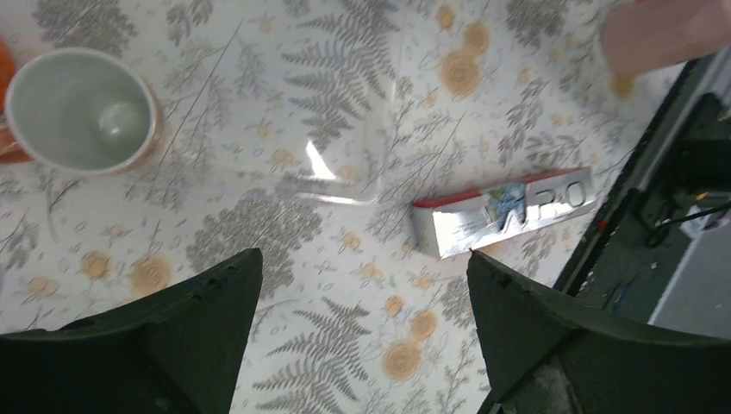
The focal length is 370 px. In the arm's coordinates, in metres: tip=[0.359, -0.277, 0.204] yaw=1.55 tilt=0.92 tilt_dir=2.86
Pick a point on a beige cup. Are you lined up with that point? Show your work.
Beige cup: pixel (82, 109)
Going straight down, the gripper lands at: (294, 232)
Error right in the image: about -0.155 m
Error up in the image: about 0.091 m
Image right, in the arm's axes = (cos(yaw), sin(yaw)) = (cos(1.55), sin(1.55)) = (0.021, 1.000)
Image up, in the arm's axes = (-sin(yaw), cos(yaw)) = (-1.000, 0.021)
Move = error right * image right + error up * image up = -0.155 * (0.021, 1.000) + 0.091 * (-1.000, 0.021) = (-0.094, -0.153) m
Goal = tip + move = (0.359, -0.277) + (-0.094, -0.153) = (0.265, -0.430) m
Length of the move = sqrt((-0.094)^2 + (-0.153)^2) = 0.180 m
Lined up (within 0.02 m)? 0.180 >= 0.02, so no
